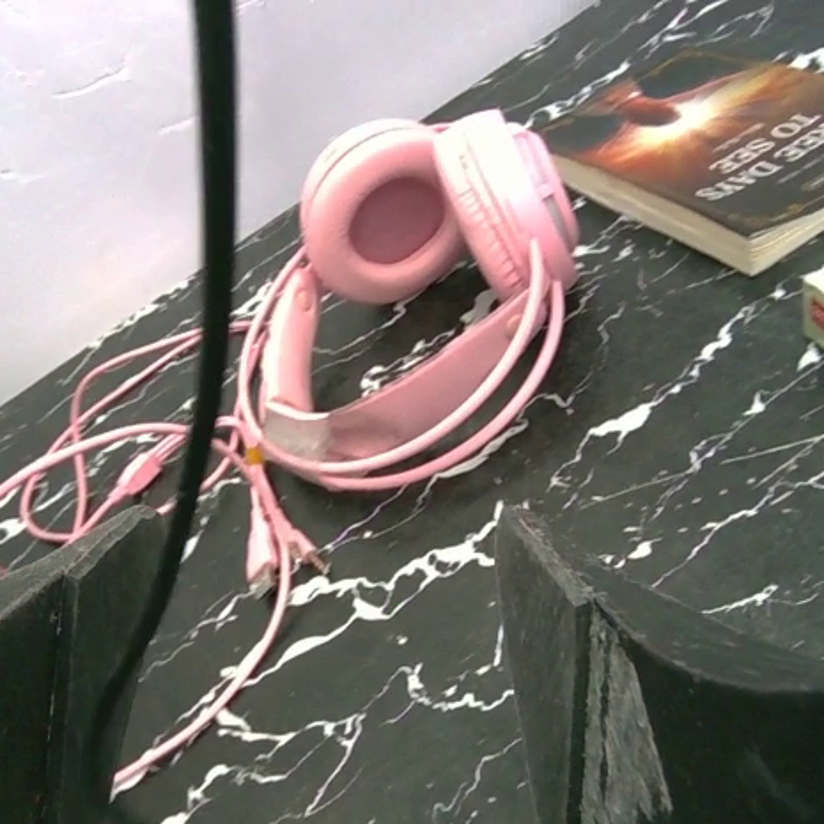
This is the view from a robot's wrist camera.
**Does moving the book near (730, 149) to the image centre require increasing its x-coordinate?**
no

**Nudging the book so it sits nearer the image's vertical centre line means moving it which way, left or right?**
left

